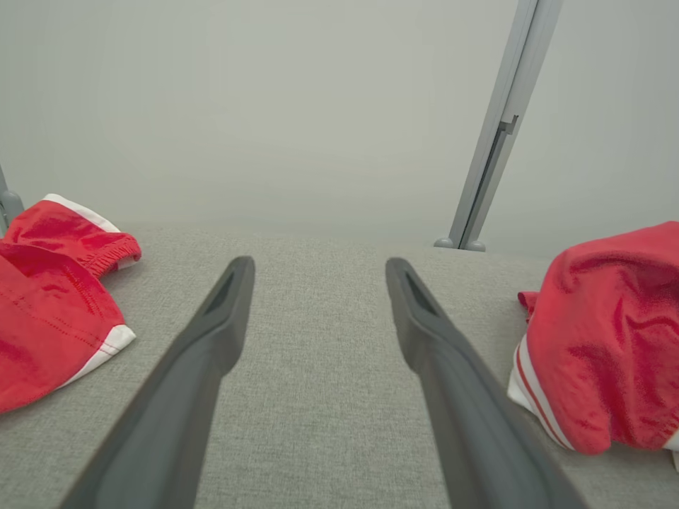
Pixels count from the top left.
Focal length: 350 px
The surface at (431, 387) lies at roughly 2.9 inches from the camera.
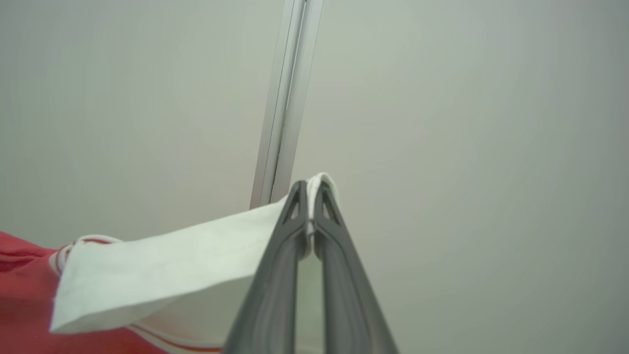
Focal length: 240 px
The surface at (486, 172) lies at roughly 16.7 inches from the camera.
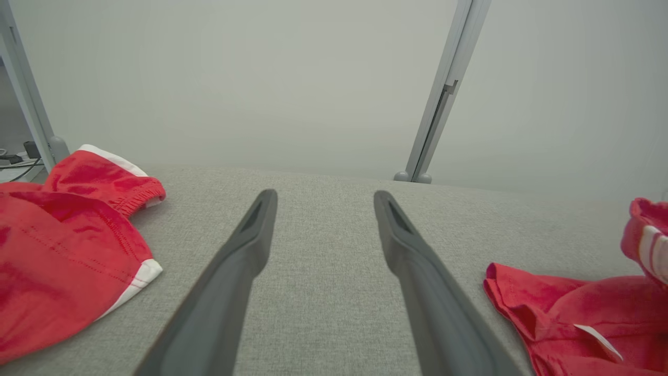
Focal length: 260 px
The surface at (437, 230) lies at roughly 12.4 inches from the camera.
